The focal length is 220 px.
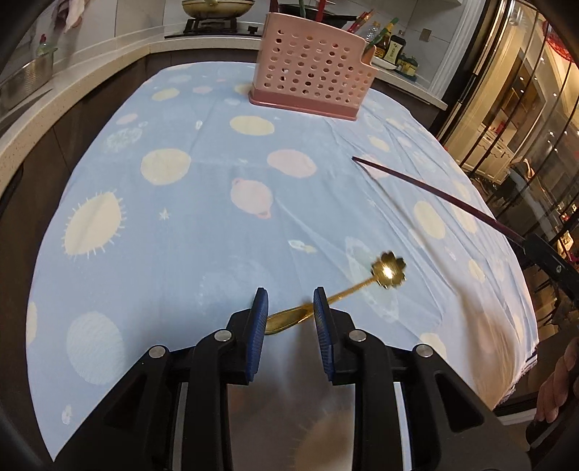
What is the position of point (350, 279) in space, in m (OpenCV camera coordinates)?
(0.044, 0.031, 0.154)

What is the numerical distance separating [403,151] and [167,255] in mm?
357

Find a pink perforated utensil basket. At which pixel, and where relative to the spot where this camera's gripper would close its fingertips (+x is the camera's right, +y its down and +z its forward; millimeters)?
[315, 71], offset (36, -265, 120)

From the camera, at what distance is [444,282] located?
6.86 inches

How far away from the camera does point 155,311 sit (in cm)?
10.9

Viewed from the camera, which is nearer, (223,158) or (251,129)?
(223,158)

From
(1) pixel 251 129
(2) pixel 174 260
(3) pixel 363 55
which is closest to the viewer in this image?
(2) pixel 174 260

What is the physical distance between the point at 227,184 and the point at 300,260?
0.285 ft

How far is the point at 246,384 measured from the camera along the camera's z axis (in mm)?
66

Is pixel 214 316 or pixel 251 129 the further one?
pixel 251 129

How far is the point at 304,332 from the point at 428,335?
104 millimetres

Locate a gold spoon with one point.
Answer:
[388,270]

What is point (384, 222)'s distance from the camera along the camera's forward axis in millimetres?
198

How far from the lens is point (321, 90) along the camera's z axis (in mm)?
279

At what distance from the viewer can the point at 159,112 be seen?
0.741 ft

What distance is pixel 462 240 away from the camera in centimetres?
22.4

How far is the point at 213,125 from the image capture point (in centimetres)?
22.6

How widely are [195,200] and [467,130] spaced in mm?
2658

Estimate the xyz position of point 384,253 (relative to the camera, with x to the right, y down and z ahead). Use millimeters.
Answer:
(80, 15, 176)
